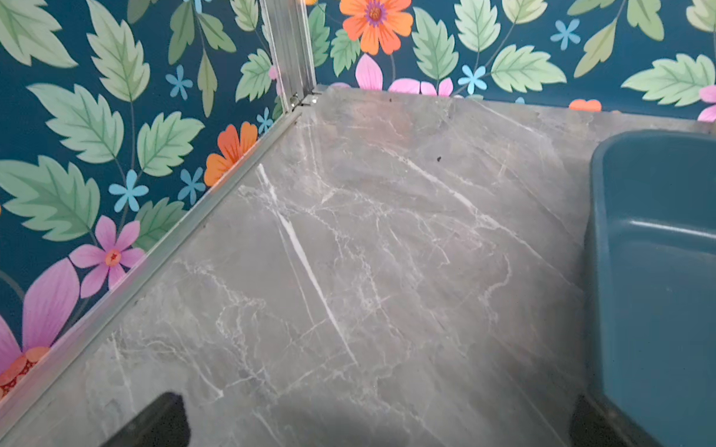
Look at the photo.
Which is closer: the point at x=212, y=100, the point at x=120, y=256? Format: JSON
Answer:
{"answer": "point at x=120, y=256"}
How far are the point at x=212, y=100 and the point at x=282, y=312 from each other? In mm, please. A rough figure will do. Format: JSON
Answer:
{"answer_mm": 250}
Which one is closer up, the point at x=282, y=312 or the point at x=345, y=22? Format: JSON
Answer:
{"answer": "point at x=282, y=312"}
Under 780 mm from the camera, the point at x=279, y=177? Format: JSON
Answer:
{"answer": true}
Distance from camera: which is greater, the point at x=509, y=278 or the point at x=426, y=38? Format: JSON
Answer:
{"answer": "point at x=426, y=38"}
